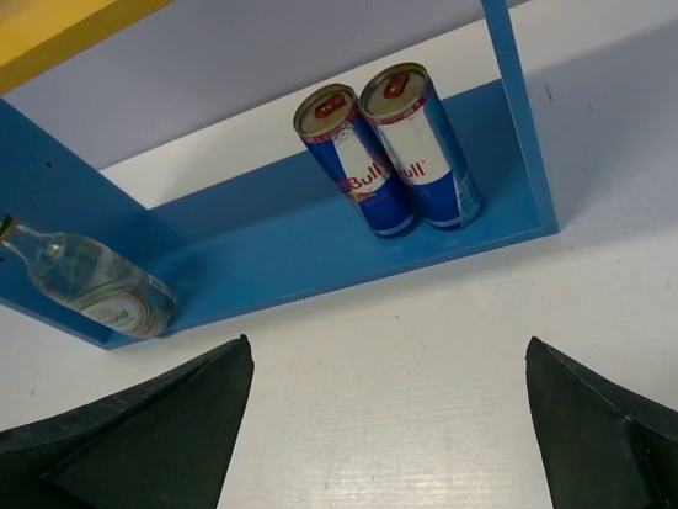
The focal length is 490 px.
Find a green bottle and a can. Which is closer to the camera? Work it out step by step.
Green bottle: at (71, 268), depth ≈ 42.6 cm
Can: at (329, 123), depth ≈ 33.4 cm
Comparison: 33.4 < 42.6
Answer: can
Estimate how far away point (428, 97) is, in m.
0.315
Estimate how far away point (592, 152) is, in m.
0.413
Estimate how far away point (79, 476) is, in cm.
7.3
